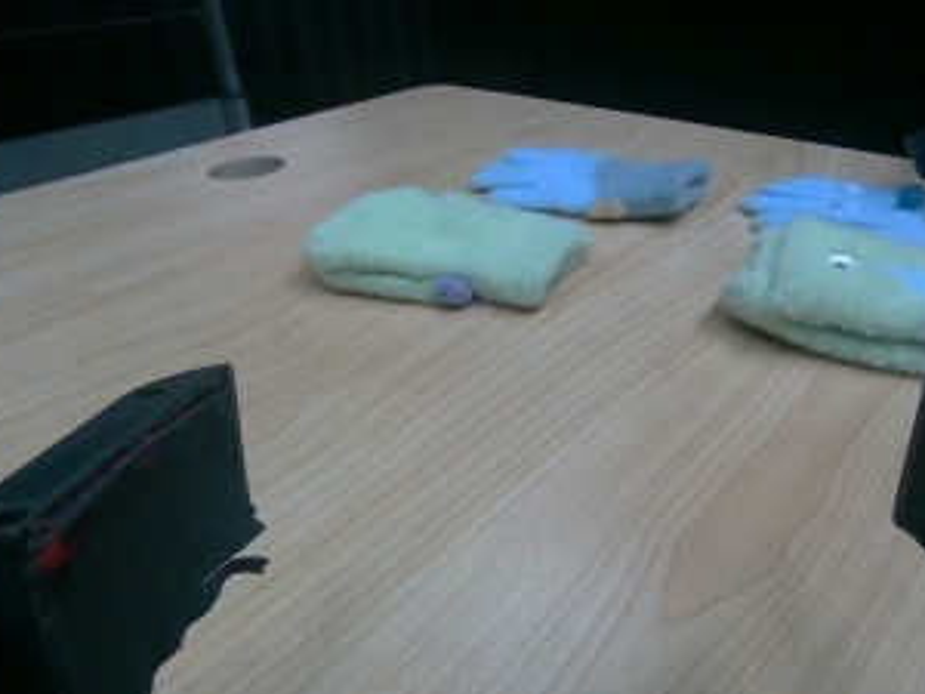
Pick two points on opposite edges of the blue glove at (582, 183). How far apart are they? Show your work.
Physical span: about 12.7 cm
Endpoints: (476, 174), (701, 194)
Span in the image = sqrt((701 - 476)^2 + (194 - 174)^2) = 226 px
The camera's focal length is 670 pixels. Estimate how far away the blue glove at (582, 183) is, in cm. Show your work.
Distance = focal length * physical span / span in the image = 670 * 12.7 / 226 = 37.7 cm
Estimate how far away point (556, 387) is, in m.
0.23
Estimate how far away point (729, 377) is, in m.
0.23
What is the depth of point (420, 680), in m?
0.14
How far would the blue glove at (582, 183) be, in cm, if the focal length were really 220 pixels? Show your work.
Distance = focal length * physical span / span in the image = 220 * 12.7 / 226 = 12.4 cm
